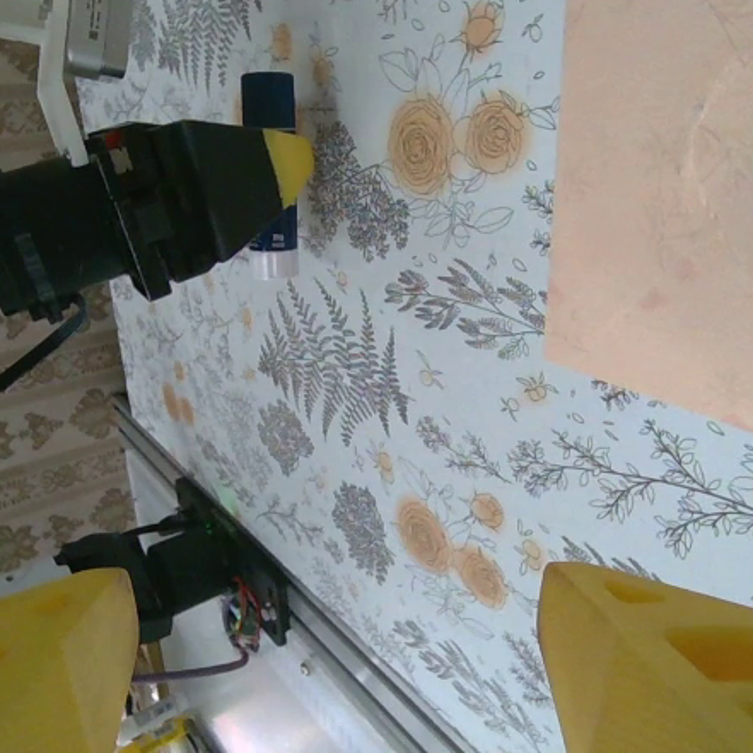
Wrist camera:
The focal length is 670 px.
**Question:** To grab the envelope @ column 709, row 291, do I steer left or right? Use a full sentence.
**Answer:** In the photo, the envelope @ column 709, row 291 is found to the right of the gripper.

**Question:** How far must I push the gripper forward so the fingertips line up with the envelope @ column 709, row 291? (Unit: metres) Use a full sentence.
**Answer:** Counting only the direction the gripper points, the envelope @ column 709, row 291 is ahead of the jaw tips by 0.110 m.

